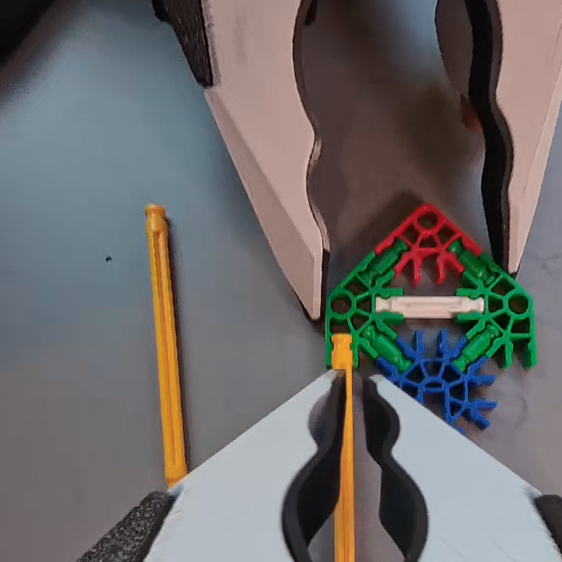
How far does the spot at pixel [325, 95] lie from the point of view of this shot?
212 millimeters
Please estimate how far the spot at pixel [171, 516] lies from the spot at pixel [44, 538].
96 millimeters
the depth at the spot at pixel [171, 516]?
88 millimeters
